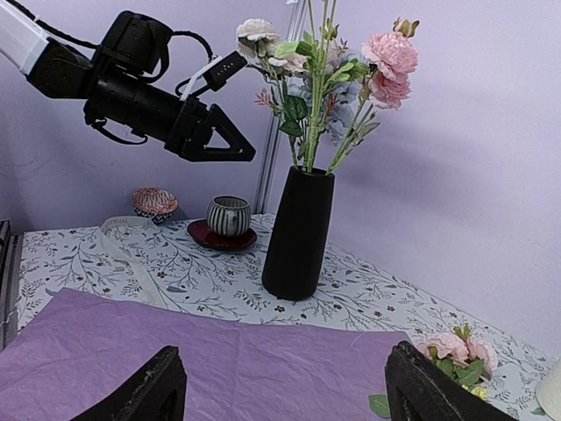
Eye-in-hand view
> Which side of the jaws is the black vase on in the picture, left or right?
right
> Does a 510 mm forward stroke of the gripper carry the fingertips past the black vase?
yes
